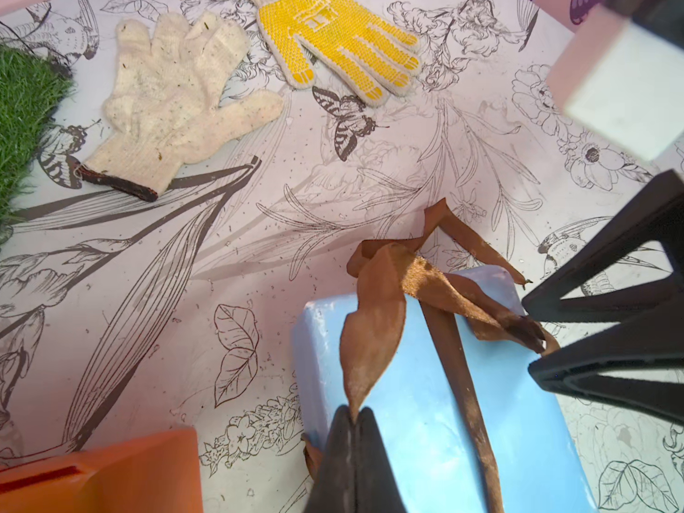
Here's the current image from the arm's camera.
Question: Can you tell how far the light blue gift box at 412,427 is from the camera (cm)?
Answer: 15.4 cm.

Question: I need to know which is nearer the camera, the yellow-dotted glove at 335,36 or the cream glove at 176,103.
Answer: The cream glove.

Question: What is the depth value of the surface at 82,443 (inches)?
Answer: 8.3 in.

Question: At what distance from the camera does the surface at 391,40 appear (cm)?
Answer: 36.3 cm.

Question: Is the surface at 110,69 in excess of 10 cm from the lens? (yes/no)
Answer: Yes.

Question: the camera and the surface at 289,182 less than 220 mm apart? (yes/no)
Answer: No.

